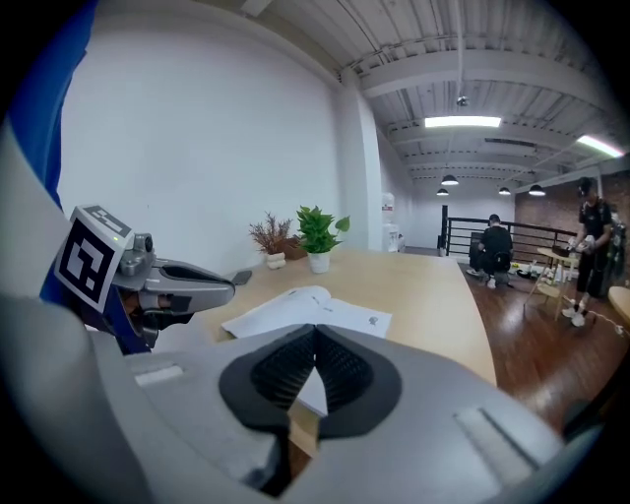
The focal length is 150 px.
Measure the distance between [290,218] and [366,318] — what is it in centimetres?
88.7

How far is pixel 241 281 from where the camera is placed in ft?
1.97

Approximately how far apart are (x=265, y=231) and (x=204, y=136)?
0.61 meters

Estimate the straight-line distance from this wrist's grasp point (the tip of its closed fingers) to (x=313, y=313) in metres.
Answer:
0.27

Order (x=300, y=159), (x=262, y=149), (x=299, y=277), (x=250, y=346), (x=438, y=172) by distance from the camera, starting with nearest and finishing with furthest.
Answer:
1. (x=250, y=346)
2. (x=299, y=277)
3. (x=262, y=149)
4. (x=300, y=159)
5. (x=438, y=172)

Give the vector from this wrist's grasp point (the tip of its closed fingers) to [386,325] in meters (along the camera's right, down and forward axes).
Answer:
(0.162, 0.116, 0.185)

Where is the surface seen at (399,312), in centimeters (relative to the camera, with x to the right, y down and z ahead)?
(21.4, 16.3, 33.9)

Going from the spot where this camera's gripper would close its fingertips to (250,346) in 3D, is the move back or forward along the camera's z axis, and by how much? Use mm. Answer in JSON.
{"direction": "back", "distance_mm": 36}

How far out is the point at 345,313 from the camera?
13.76 inches

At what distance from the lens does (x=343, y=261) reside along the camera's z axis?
81.5cm

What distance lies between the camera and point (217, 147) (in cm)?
59.8

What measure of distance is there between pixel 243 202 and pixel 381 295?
0.82 meters

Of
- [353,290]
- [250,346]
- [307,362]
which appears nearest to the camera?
[250,346]

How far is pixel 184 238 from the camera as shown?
0.56 metres

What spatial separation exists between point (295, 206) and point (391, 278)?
0.83m

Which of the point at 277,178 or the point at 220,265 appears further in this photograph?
the point at 277,178

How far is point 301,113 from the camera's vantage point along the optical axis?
985mm

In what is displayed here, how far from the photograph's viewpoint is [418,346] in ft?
0.74

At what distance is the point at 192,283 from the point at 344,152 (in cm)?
179.4

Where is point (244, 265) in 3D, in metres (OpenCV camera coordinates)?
(-0.428, 0.092, 0.820)

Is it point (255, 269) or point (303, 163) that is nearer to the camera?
point (255, 269)

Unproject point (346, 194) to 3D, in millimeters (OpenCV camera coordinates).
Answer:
(333, -616, 1566)

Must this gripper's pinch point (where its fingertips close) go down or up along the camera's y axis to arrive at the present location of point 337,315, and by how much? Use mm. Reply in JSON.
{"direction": "down", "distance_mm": 109}

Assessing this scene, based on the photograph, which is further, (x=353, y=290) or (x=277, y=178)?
(x=277, y=178)

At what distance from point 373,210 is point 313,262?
4.233 ft

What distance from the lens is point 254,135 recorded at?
0.74 metres

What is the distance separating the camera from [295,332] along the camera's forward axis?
96 millimetres
